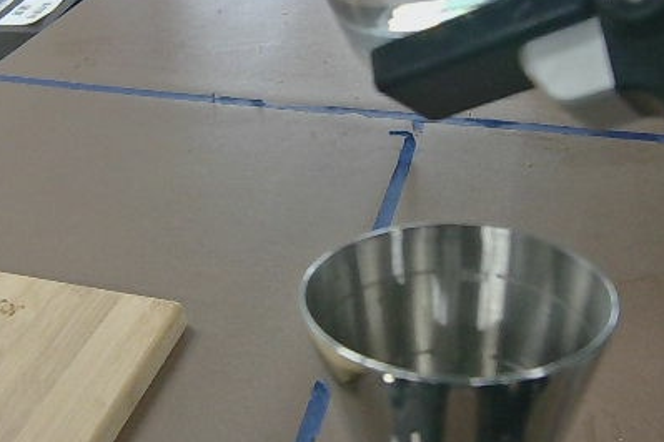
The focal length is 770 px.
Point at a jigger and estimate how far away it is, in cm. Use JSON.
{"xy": [460, 336], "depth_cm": 21.2}
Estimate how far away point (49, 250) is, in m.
0.488
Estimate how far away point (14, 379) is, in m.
0.379
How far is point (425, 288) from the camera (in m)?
0.210
